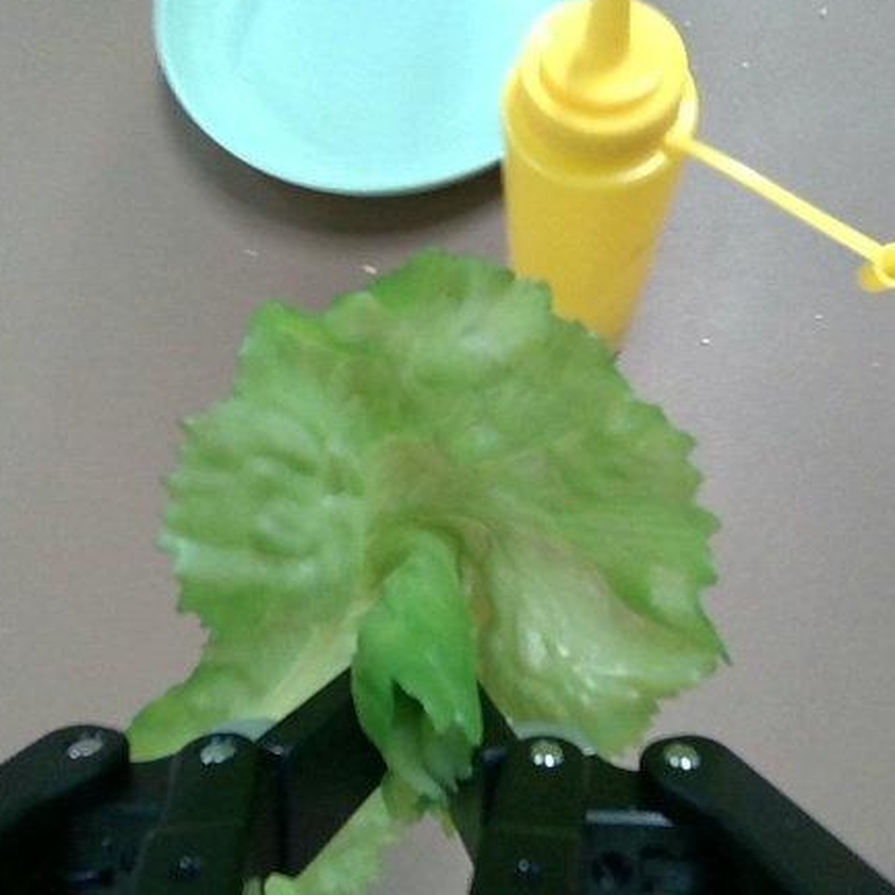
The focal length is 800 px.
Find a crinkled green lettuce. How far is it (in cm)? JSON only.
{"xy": [435, 501], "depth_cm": 15.7}
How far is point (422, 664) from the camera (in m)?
0.12
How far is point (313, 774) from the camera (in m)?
0.11
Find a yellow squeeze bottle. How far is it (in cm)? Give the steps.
Position in the image: (600, 104)
Opposite edges: (502, 100), (680, 161)
Apparent span = sqrt((680 - 502)**2 + (161 - 100)**2) = 188 px
True span ~ 4.5 cm
Distance = focal length * true span / apparent span = 800 * 4.5 / 188 = 19.1 cm
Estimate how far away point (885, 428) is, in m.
0.30
